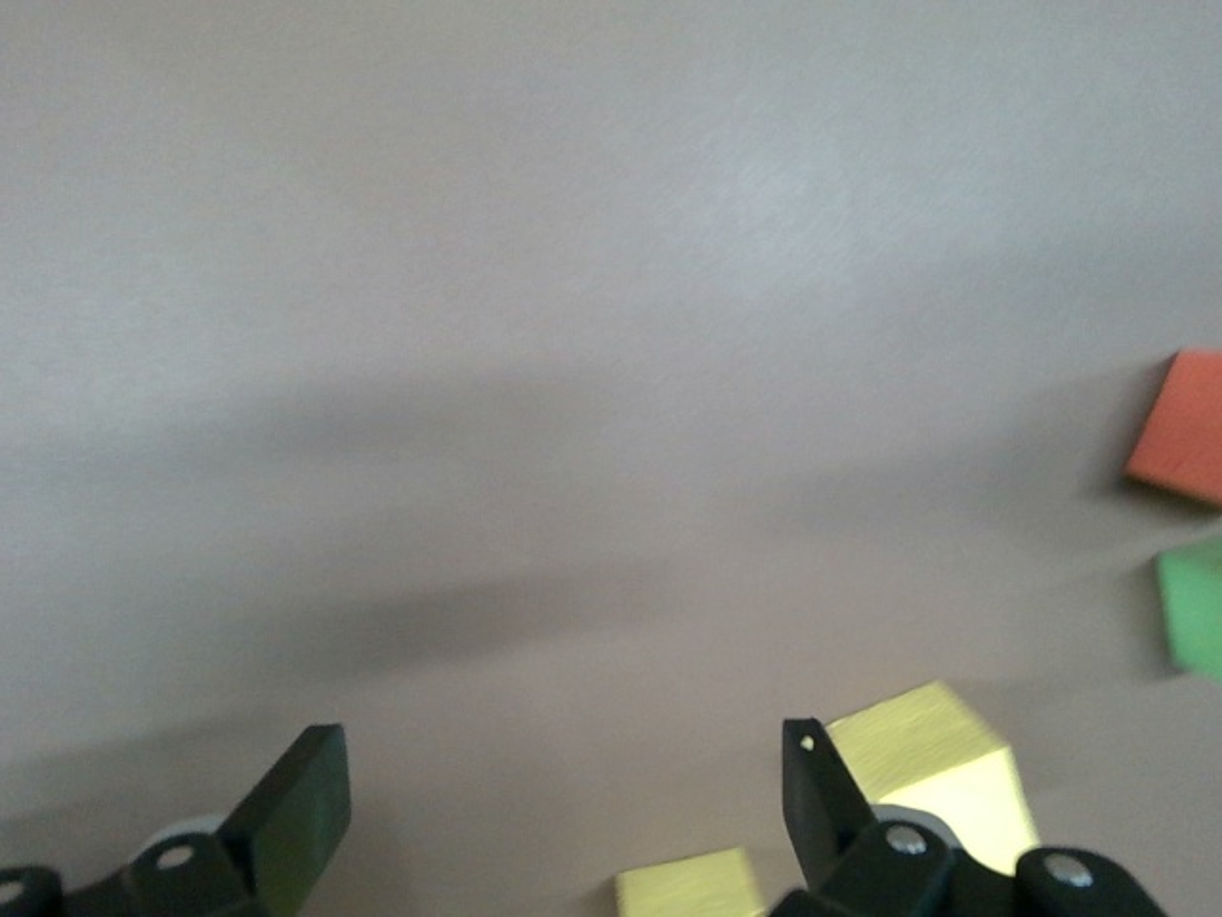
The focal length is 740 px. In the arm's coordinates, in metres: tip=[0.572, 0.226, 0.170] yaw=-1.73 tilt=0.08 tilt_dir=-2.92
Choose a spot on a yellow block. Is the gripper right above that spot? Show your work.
Yellow block: at (715, 883)
Going straight down, the gripper lands at: (576, 524)
Error right in the picture ≈ 0.063 m
Error up in the picture ≈ -0.178 m
Picture right, in the arm's axes = (cos(yaw), sin(yaw)) = (cos(-1.73), sin(-1.73)) = (-0.159, -0.987)
Picture up, in the arm's axes = (-sin(yaw), cos(yaw)) = (0.987, -0.159)
Move = error right * picture right + error up * picture up = 0.063 * (-0.159, -0.987) + (-0.178) * (0.987, -0.159) = (-0.186, -0.034) m
Goal = tip + move = (0.572, 0.226) + (-0.186, -0.034) = (0.386, 0.192) m
Length of the move = sqrt((-0.186)^2 + (-0.034)^2) = 0.189 m
Lined up (within 0.02 m)? 0.189 >= 0.02, so no
